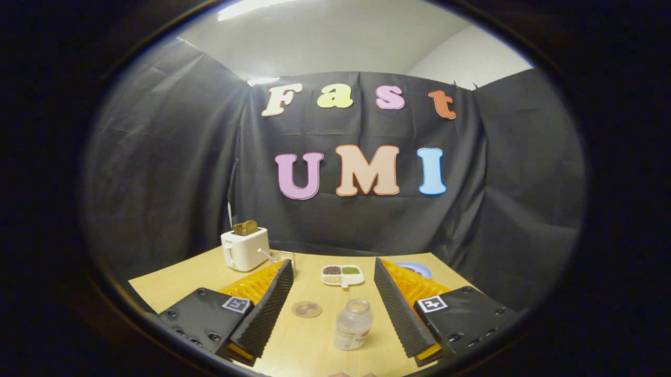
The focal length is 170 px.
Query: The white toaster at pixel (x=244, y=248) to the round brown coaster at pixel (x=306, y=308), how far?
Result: Approximately 34 centimetres.
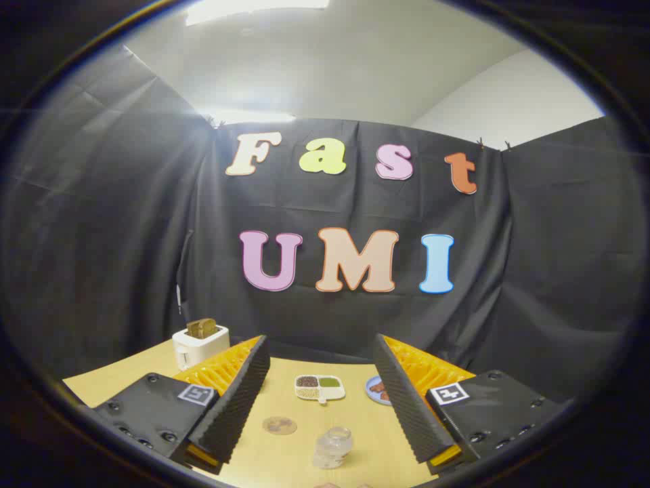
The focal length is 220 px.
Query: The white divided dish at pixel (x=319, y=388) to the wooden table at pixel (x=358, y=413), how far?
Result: Approximately 16 centimetres.
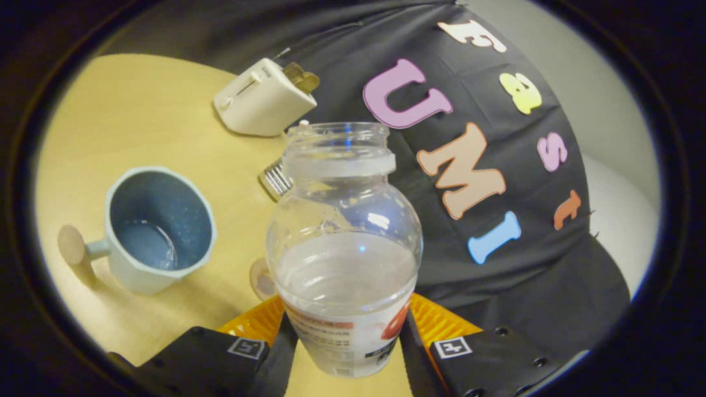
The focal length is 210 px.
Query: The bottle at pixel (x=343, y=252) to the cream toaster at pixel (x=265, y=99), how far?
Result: Approximately 39 centimetres.
